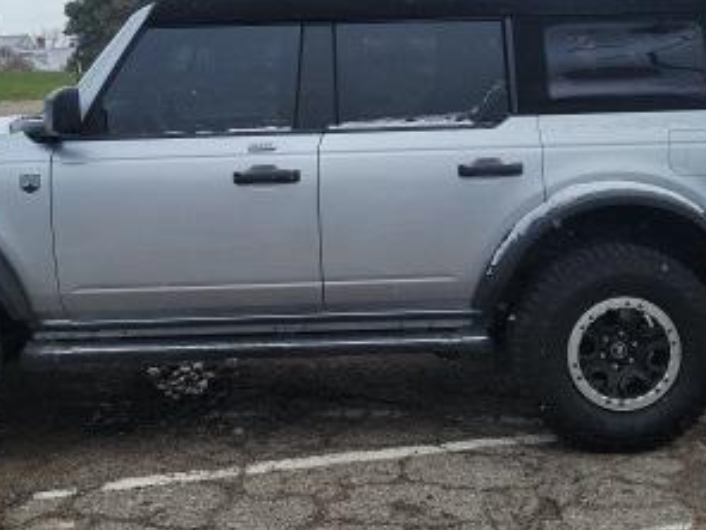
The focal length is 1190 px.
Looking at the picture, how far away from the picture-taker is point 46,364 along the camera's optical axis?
4.60 metres

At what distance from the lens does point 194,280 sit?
4663mm

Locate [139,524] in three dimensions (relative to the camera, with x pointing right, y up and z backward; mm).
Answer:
(-732, -883, -4130)

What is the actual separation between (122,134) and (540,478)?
6.78 ft

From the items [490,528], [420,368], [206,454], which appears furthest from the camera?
[420,368]

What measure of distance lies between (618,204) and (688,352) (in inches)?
24.8

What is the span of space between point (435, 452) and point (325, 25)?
177 cm

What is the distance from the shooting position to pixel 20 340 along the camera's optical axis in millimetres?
4907

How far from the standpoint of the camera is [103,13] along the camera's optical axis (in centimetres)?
7121

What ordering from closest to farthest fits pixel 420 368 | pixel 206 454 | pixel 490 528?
pixel 490 528 → pixel 206 454 → pixel 420 368

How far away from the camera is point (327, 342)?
4.69 metres

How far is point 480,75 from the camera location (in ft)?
15.7

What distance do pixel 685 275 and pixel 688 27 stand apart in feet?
3.30

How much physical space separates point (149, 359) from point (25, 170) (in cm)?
88

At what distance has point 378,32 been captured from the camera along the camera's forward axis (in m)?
4.78

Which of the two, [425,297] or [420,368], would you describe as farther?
[420,368]

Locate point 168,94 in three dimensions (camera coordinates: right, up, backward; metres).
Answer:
(-0.74, 0.68, -4.70)

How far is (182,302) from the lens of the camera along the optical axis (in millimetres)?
4694

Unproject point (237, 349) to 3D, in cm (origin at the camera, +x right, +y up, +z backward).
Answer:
(-45, -33, -466)

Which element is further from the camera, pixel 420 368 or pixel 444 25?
pixel 420 368

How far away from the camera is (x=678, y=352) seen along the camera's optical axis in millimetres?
4698

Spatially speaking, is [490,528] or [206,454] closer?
[490,528]

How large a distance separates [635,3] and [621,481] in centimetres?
188
